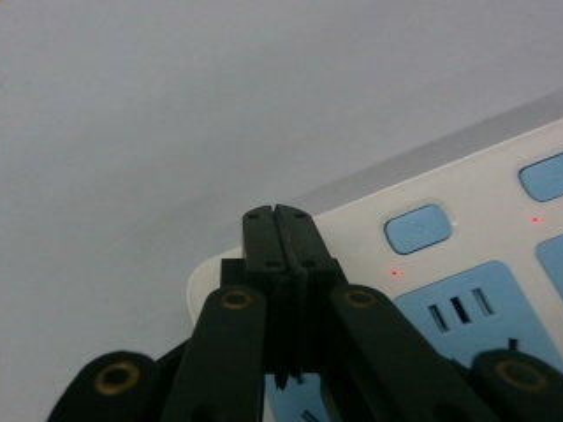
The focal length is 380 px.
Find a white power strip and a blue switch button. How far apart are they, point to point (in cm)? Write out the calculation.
White power strip: pixel (500, 222), depth ≈ 10.9 cm
Blue switch button: pixel (560, 174), depth ≈ 11.0 cm
Gap across the image ≈ 2.2 cm
Depth gap = 11.0 − 10.9 = 0.1 cm
Distance = √(gap across the image² + depth gap²) = √(2.2² + 0.1²) = 2.2 cm
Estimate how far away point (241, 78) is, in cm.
17.5
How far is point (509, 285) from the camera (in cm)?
10.4
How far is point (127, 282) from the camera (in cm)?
15.9
